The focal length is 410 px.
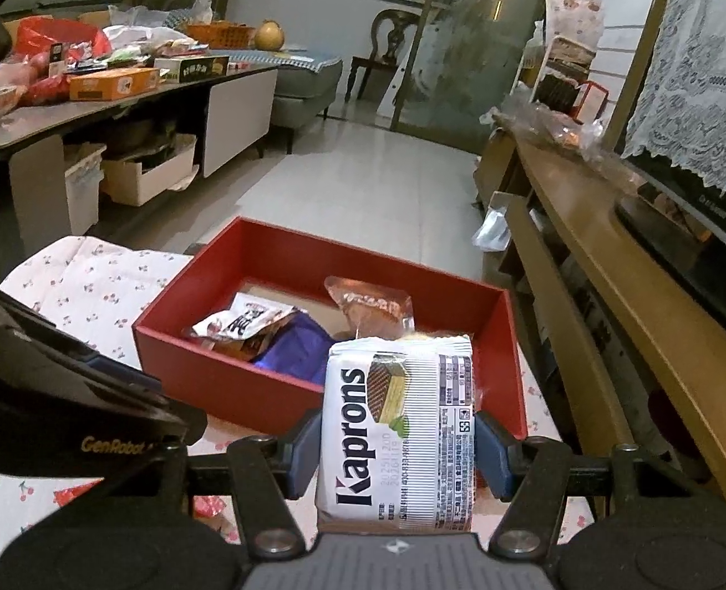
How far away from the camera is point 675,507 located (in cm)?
4.9

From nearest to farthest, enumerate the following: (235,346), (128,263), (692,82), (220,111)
(235,346) → (128,263) → (692,82) → (220,111)

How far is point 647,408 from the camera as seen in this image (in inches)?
12.75

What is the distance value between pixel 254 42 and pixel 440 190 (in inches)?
44.28

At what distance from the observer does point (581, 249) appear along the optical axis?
43.7cm

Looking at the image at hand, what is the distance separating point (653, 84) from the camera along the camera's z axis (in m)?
0.626

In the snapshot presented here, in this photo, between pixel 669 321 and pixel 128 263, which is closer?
pixel 669 321

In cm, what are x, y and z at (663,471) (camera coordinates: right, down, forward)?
(6.2, 3.6, 6.3)

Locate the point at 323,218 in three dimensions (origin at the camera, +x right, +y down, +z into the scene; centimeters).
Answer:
(-12.6, -24.0, 127.7)

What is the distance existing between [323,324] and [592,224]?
1.338 ft

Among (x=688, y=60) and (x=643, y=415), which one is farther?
(x=688, y=60)

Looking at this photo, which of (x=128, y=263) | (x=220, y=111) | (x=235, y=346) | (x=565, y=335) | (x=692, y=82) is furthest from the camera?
(x=220, y=111)

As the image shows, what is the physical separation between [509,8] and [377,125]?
1.228m

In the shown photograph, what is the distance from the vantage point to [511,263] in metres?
0.890

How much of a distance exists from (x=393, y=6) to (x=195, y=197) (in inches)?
119.43

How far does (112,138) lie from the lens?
778 mm

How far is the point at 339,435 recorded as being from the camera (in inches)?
5.26

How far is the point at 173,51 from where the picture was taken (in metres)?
0.946

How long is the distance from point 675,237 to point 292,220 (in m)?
1.007

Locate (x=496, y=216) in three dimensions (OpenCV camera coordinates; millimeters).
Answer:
(347, -210, 1035)

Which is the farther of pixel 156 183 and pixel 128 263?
pixel 156 183

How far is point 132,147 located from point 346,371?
990 mm

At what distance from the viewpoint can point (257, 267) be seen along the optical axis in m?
0.433
